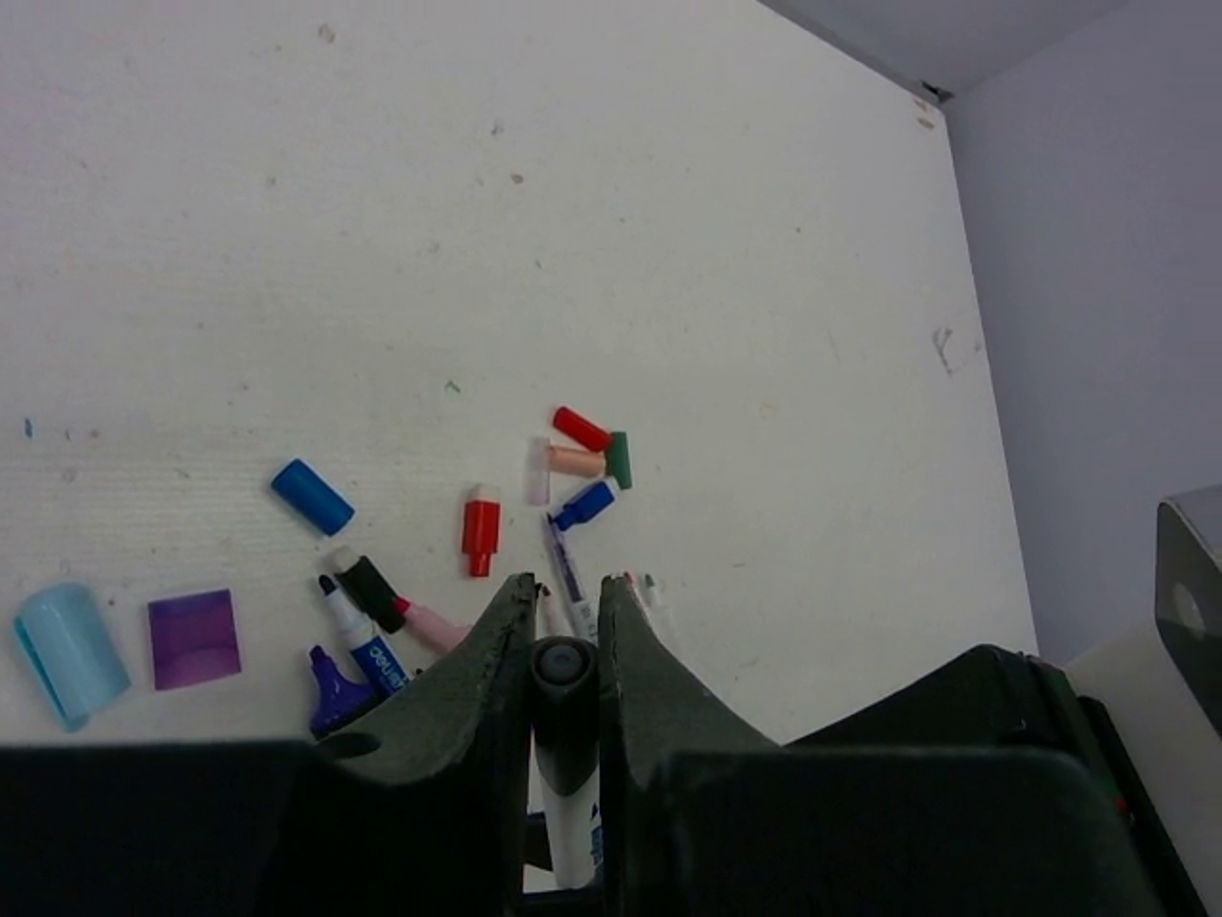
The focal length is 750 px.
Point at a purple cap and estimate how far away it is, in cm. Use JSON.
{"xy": [193, 635], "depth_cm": 25.4}
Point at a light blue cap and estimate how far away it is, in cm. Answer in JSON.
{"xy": [71, 654], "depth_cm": 22.8}
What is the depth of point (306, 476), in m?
0.29
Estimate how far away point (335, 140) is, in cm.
33.2
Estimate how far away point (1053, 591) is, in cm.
73.5
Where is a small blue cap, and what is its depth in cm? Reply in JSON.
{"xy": [587, 507], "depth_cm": 37.3}
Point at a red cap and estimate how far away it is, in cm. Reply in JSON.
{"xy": [480, 530], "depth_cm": 33.4}
